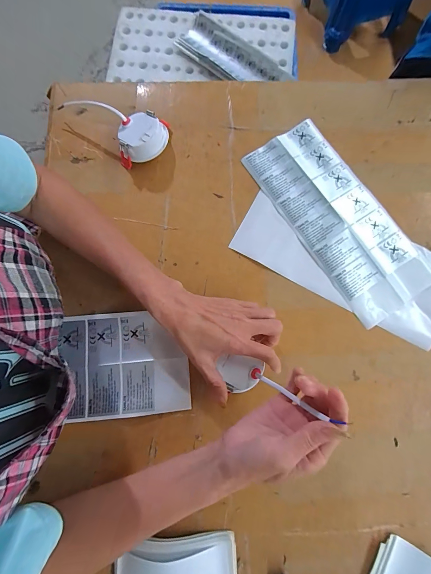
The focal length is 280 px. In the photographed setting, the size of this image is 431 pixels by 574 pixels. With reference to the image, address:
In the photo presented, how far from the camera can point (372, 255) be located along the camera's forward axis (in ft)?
1.256

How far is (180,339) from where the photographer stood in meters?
0.307

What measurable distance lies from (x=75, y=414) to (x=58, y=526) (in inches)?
4.26

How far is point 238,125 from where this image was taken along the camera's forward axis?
421 mm

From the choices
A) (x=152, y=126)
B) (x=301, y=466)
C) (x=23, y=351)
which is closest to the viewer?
(x=23, y=351)

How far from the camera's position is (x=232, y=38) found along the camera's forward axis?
0.852 meters

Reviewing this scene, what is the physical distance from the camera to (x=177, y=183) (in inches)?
15.98

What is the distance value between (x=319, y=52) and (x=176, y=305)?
6.214ft

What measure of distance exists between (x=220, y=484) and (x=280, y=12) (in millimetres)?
1278

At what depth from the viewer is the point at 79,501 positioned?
0.956ft

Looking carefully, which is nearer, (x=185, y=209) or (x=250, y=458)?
(x=250, y=458)

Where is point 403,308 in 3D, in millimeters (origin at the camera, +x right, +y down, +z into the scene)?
(252, 29, 374)

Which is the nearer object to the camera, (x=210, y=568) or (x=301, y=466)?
(x=301, y=466)

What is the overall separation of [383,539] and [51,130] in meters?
0.691

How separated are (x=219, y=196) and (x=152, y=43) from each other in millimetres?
832

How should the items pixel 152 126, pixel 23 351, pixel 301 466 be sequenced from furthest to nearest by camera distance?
pixel 152 126 > pixel 301 466 > pixel 23 351

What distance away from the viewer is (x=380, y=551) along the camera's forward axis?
323 millimetres

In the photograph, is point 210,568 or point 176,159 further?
point 176,159

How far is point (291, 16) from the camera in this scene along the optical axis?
0.909m

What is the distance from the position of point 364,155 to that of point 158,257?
1.115 feet

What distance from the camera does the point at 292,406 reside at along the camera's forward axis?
11.42 inches

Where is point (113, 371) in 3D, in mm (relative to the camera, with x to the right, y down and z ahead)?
(-130, 108, 353)

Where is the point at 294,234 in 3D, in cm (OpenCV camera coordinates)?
(11.1, -7.4, 38.8)
